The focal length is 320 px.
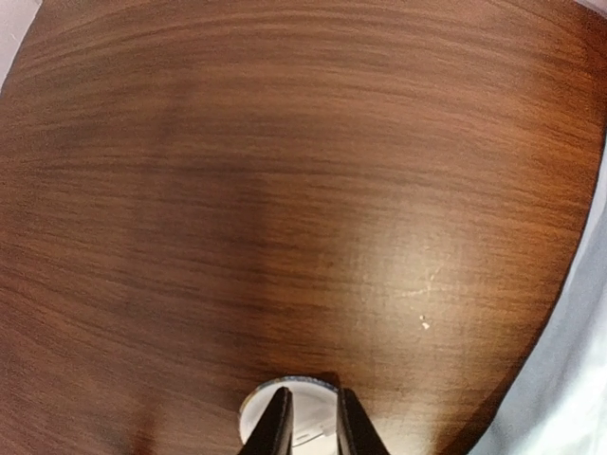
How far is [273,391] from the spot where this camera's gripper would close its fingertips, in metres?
0.014

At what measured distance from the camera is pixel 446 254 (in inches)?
4.02

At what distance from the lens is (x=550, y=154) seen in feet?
0.340

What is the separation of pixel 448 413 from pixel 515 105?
12.4 centimetres

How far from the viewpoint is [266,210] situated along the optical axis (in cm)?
10.4

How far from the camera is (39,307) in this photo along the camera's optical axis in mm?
103

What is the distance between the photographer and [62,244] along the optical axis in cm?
10.5

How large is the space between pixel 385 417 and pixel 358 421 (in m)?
0.036

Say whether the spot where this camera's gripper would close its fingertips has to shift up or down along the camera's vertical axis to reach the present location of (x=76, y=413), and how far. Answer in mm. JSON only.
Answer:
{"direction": "down", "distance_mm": 26}

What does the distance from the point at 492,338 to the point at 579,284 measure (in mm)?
44

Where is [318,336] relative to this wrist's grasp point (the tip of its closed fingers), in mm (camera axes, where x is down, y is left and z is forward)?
(-20, -1, 8)

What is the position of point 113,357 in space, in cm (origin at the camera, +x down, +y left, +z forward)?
(4.7, 7.7, 10.2)

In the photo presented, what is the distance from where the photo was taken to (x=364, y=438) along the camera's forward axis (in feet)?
0.209

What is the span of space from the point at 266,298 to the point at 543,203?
11.1cm

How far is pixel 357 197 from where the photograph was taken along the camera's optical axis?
0.104 m

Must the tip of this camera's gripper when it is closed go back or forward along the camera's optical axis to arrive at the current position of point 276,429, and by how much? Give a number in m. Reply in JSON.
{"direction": "back", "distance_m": 0.025}

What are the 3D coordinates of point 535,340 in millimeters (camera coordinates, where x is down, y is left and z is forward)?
(41, -88, 99)

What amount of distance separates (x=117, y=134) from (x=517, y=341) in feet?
0.577

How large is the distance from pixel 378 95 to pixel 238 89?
51mm

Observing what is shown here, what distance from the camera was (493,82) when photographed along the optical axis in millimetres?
106

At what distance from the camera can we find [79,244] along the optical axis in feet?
0.343

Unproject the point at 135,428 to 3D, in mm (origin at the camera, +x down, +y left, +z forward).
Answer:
(78, 71, 99)
